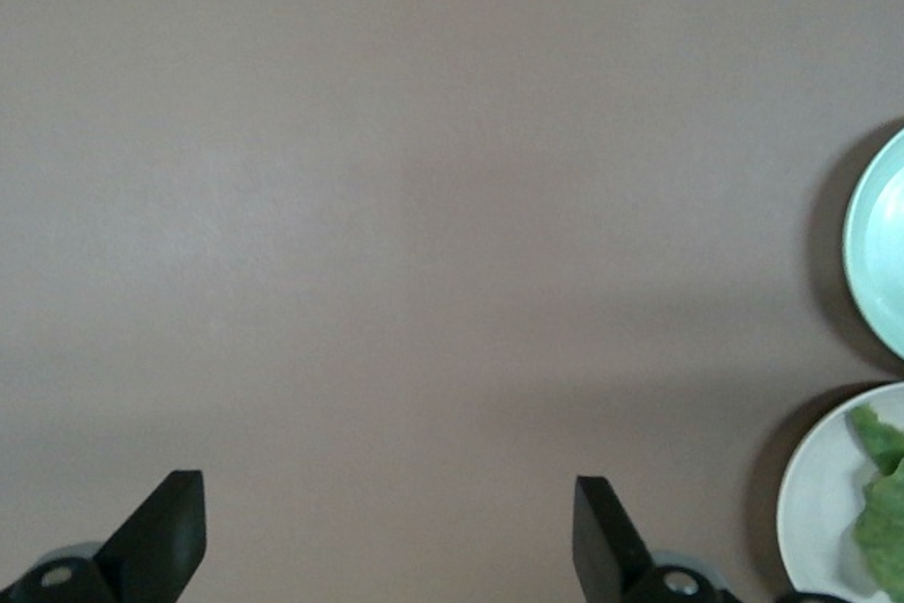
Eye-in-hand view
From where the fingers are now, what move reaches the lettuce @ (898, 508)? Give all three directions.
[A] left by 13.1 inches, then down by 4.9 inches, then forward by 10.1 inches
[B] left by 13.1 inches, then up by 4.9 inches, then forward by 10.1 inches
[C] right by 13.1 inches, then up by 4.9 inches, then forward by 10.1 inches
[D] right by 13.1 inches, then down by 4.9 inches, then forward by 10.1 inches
D
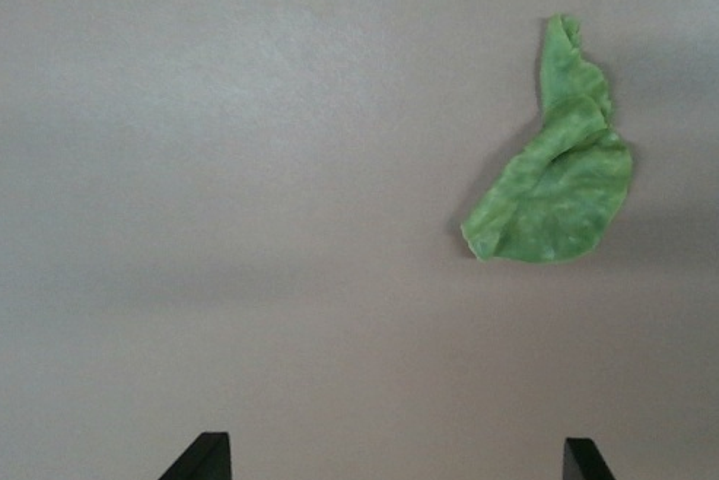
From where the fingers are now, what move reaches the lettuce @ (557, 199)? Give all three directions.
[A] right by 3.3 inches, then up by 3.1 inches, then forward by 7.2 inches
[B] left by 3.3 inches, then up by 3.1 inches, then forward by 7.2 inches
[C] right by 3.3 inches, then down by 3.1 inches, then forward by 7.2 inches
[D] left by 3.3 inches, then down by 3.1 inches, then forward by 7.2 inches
A
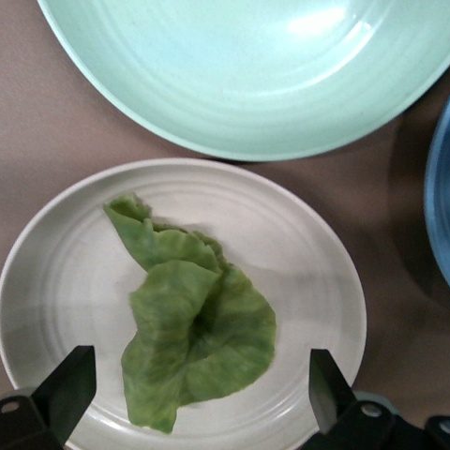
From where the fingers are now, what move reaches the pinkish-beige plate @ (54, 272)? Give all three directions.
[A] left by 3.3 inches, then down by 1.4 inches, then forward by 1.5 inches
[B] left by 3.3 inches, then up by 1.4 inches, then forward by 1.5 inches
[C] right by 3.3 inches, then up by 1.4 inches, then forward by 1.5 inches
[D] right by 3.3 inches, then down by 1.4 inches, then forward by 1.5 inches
B
